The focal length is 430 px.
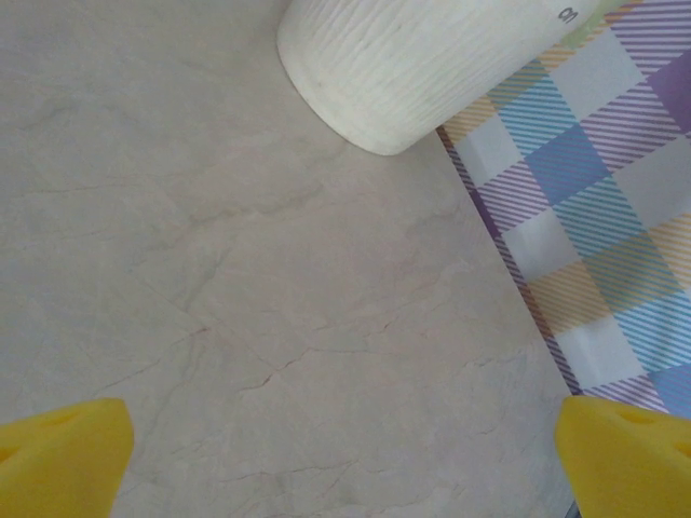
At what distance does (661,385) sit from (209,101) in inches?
25.67

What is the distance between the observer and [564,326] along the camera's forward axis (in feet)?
2.087

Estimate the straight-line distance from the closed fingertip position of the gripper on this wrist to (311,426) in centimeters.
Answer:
21.3

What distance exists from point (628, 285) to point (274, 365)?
525mm

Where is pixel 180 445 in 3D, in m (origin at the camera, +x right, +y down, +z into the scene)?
(-0.087, 0.102, 0.232)

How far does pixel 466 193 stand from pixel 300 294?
1.293 feet

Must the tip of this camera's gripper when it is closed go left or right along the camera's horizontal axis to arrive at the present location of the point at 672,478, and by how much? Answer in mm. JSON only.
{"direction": "right", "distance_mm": 49}

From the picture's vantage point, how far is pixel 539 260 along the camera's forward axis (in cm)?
65.2

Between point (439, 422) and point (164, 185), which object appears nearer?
point (164, 185)

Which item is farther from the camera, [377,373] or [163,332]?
[377,373]

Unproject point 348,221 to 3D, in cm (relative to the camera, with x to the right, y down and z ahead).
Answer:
(0.9, -3.8, 41.8)

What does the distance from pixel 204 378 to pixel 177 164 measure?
0.525 ft

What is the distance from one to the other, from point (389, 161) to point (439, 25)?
178 mm

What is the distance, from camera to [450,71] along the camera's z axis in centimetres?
41.3

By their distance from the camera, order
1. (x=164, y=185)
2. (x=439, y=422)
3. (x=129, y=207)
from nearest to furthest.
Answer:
(x=129, y=207) < (x=164, y=185) < (x=439, y=422)

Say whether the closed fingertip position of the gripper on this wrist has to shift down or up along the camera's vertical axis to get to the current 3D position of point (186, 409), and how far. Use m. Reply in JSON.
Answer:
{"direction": "down", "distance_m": 0.050}

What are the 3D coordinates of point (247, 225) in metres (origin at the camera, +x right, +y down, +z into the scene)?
(-0.072, -0.028, 0.333)

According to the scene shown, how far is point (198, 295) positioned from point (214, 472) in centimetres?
10.8

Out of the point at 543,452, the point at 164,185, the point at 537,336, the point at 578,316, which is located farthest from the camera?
the point at 578,316

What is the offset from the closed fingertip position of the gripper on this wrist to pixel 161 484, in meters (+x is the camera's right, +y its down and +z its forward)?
(-0.093, 0.081, 0.125)

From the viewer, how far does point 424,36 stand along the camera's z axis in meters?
0.386

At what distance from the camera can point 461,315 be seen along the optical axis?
18.77 inches

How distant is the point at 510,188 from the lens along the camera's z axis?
2.207 feet

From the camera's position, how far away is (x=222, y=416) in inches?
10.00

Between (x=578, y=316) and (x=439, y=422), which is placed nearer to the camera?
(x=439, y=422)

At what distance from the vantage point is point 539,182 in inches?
25.30

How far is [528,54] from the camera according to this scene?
40.8 cm
